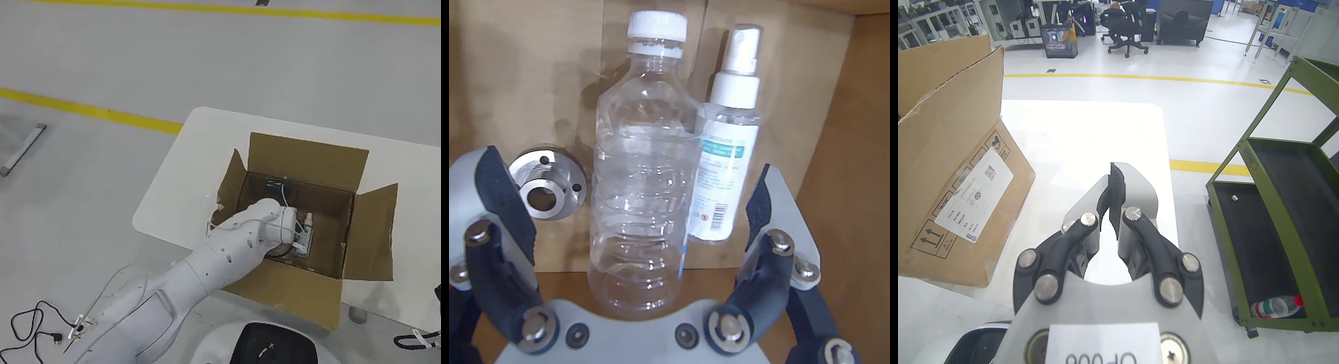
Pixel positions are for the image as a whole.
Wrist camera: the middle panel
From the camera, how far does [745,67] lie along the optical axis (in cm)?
15.2

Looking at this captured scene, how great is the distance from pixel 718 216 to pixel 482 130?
0.564 feet

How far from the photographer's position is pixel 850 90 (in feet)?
0.637

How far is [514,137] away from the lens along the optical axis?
0.164 metres

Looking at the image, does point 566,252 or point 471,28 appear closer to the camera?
point 471,28

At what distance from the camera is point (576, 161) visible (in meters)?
0.180

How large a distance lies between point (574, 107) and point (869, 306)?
0.790 feet

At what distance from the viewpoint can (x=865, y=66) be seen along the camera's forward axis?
0.182 metres

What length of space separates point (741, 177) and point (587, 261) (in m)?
0.149

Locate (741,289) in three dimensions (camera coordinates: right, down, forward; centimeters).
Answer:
(2.0, 3.0, 7.9)

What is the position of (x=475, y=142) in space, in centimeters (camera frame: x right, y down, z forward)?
(-13.4, -2.6, 15.8)

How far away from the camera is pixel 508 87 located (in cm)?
14.8

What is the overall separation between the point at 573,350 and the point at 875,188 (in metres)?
0.205

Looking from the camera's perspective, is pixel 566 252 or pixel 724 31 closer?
pixel 724 31

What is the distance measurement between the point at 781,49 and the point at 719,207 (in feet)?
0.393

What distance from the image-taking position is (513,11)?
0.130 meters

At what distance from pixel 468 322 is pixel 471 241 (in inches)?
1.03

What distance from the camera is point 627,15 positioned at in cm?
14.8

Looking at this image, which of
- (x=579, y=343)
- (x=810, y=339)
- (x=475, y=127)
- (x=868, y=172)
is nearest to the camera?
(x=579, y=343)

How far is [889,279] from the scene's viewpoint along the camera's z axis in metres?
0.177

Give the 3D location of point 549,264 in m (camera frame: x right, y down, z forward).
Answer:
(-0.104, 0.072, 0.219)

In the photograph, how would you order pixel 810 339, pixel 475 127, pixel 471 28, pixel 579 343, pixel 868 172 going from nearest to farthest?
pixel 579 343, pixel 810 339, pixel 471 28, pixel 475 127, pixel 868 172

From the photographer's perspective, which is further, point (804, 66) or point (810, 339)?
point (804, 66)
